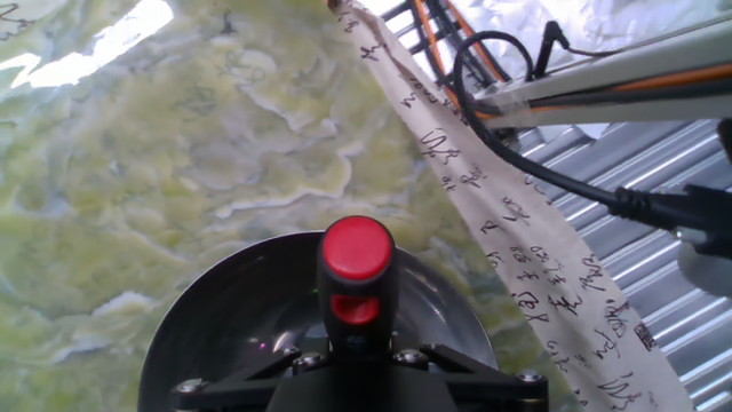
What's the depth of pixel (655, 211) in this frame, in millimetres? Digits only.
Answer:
142
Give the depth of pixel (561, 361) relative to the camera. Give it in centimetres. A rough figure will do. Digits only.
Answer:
54
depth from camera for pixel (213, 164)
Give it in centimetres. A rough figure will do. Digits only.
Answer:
50
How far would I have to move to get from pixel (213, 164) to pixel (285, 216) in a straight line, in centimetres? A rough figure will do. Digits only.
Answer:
9
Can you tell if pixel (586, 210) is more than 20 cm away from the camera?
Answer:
yes
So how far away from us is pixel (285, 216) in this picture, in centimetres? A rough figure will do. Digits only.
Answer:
51
